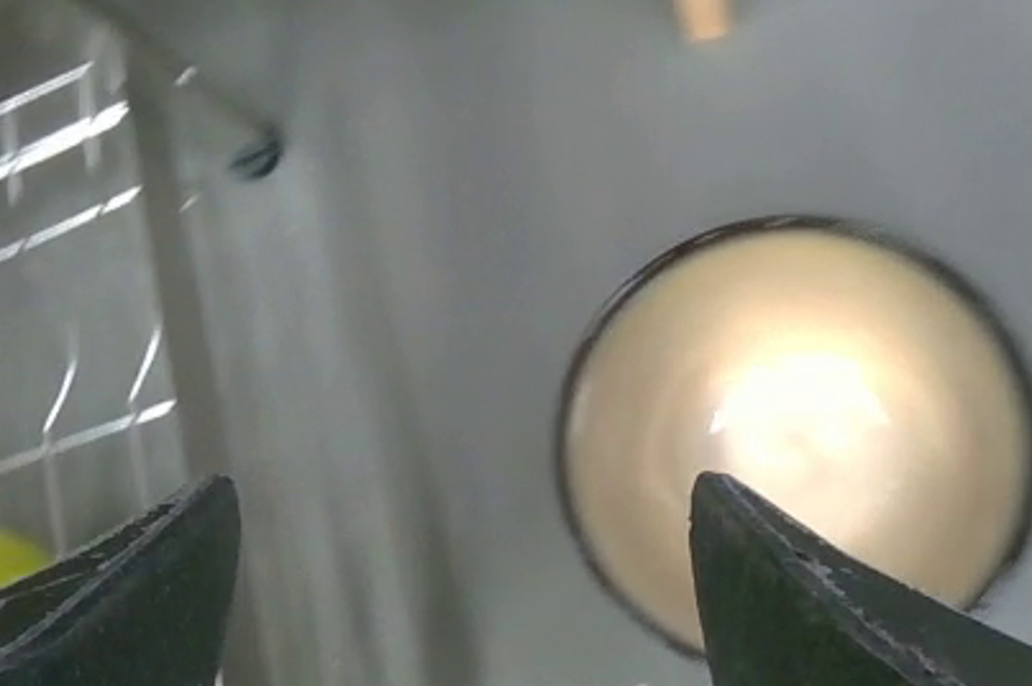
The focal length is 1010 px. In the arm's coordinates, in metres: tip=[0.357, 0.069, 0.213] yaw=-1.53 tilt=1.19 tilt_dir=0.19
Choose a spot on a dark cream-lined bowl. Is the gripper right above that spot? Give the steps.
Dark cream-lined bowl: at (800, 357)
Where the gripper would land: (627, 566)
Error right in the picture ~ 0.047 m
Error up in the picture ~ 0.057 m
Picture right, in the arm's axes = (cos(yaw), sin(yaw)) = (cos(-1.53), sin(-1.53)) = (0.041, -0.999)
Picture up, in the arm's axes = (-sin(yaw), cos(yaw)) = (0.999, 0.041)
Move = error right * picture right + error up * picture up = 0.047 * (0.041, -0.999) + 0.057 * (0.999, 0.041) = (0.059, -0.045) m
Target = tip + move = (0.357, 0.069) + (0.059, -0.045) = (0.416, 0.024) m
Distance to move = sqrt(0.059**2 + (-0.045)**2) = 0.074 m
Lined up (within 0.02 m)? 0.074 >= 0.02, so no
